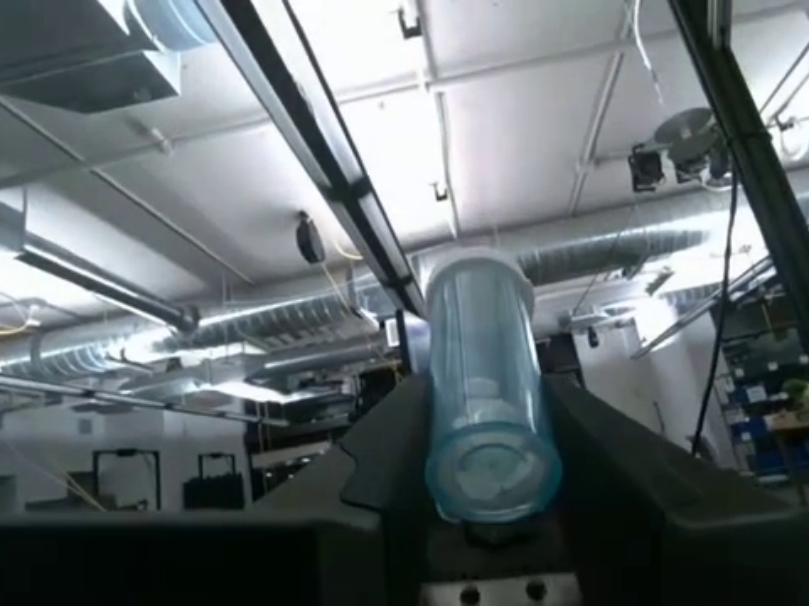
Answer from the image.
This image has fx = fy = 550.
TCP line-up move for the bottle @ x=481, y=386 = 0.3 centimeters to the left, then 1.1 centimeters up
